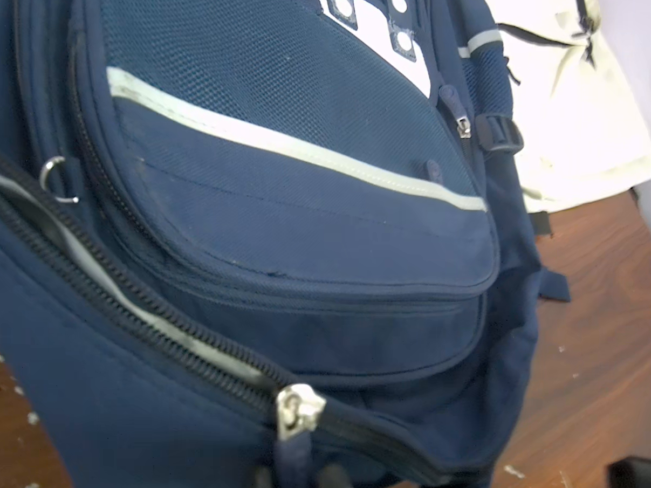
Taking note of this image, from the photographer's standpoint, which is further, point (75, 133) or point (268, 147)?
point (268, 147)

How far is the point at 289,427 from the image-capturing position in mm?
85

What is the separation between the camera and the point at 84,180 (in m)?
0.090

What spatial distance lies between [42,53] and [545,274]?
384 mm

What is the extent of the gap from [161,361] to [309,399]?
36 millimetres

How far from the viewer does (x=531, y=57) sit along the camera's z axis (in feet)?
1.341

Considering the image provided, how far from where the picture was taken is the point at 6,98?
89 mm

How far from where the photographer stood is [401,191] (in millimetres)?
176

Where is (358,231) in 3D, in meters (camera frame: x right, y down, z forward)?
(0.013, -0.005, 0.148)

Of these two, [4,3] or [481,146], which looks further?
[481,146]

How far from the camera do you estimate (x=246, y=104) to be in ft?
0.417

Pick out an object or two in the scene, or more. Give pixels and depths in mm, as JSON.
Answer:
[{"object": "metal slider", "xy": [297, 409], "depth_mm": 86}]

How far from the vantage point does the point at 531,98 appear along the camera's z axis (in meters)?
0.389

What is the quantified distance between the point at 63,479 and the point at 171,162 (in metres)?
0.142

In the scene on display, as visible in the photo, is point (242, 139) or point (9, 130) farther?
point (242, 139)

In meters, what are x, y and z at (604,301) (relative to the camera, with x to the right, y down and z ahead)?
(0.280, 0.054, 0.399)

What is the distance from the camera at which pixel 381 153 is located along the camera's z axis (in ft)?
0.569

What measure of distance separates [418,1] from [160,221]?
25.2cm
